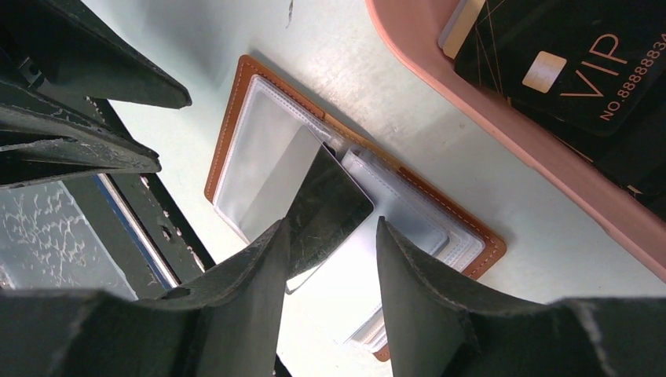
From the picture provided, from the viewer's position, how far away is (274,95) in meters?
0.168

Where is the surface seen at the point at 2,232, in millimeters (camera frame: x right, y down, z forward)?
(-477, 62, 480)

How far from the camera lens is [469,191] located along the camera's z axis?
0.475ft

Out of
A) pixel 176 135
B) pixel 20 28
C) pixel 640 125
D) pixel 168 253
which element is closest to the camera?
pixel 640 125

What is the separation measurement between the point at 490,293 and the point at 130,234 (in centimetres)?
30.9

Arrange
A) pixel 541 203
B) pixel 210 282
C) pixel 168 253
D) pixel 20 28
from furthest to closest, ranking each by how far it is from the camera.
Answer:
pixel 168 253, pixel 20 28, pixel 541 203, pixel 210 282

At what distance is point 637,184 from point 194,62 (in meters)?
0.217

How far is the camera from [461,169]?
0.471 ft

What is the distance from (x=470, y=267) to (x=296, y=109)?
108 millimetres

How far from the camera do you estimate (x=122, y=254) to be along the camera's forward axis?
0.313m

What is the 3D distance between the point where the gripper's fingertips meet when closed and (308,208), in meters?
0.026

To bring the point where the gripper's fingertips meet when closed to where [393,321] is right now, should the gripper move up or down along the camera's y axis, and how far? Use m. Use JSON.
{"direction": "down", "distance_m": 0.024}

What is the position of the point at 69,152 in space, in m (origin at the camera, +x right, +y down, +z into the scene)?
(-0.123, -0.017, 0.154)

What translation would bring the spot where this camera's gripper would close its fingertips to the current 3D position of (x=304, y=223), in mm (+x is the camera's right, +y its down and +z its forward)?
(-15, 1, 25)

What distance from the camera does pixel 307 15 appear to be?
0.156 meters

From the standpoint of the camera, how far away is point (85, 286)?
38.9cm

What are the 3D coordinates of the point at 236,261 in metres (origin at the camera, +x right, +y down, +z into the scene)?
(-0.029, 0.021, 0.097)

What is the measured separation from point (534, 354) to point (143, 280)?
13.51 inches

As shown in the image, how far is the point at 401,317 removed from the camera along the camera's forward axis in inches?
3.63

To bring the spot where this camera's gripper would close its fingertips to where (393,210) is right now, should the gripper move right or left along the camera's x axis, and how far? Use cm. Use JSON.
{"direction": "right", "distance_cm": 2.6}

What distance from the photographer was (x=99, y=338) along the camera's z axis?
0.033 metres

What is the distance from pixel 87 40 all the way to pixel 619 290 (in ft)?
0.835

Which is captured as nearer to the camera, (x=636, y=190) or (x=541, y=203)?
(x=636, y=190)

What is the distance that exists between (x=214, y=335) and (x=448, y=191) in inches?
4.71

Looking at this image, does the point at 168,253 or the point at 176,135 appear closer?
the point at 176,135

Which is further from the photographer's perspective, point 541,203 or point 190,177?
point 190,177

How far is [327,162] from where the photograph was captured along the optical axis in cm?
15.9
